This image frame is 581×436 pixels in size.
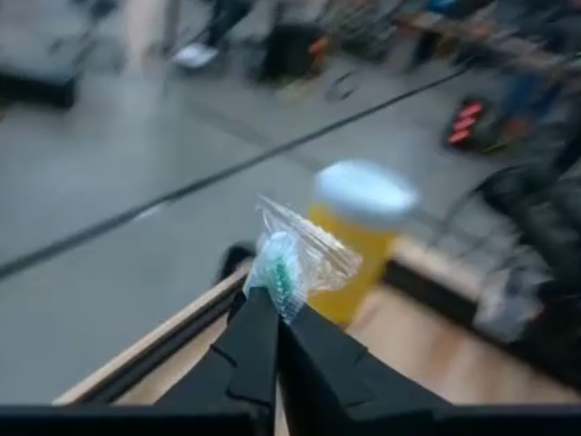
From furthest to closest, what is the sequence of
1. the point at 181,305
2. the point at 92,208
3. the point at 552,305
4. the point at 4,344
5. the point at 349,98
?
the point at 349,98 → the point at 92,208 → the point at 181,305 → the point at 4,344 → the point at 552,305

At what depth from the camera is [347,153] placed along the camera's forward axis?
3568 millimetres

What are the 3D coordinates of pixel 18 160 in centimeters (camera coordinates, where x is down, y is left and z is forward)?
(-32.4, 152.7, 237.0)

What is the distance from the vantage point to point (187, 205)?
95.75 inches

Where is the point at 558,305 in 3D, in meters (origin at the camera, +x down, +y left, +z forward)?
(0.115, -0.343, 0.625)

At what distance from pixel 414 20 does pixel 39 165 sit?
4502 mm

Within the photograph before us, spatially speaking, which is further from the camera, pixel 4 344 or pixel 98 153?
pixel 98 153

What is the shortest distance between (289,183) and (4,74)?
2043 millimetres

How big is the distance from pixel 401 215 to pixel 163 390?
31.9 centimetres

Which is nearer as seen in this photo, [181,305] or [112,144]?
[181,305]

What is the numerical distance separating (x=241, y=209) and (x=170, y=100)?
5.239ft

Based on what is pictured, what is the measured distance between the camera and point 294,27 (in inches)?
170.68

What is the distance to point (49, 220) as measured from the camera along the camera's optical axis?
79.70 inches

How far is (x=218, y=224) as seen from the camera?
7.718 ft

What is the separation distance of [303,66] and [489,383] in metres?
4.489

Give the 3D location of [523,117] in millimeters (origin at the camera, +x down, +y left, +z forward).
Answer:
(-825, -1900, 4003)

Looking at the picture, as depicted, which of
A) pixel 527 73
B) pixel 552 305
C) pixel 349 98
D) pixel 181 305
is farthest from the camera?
pixel 349 98

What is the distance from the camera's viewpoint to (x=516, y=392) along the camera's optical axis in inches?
24.21

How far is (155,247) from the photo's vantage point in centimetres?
206.6

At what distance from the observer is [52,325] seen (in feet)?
5.070

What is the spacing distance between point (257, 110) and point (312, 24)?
4.123ft

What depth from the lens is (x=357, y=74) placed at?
218.09 inches

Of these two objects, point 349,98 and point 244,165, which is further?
point 349,98
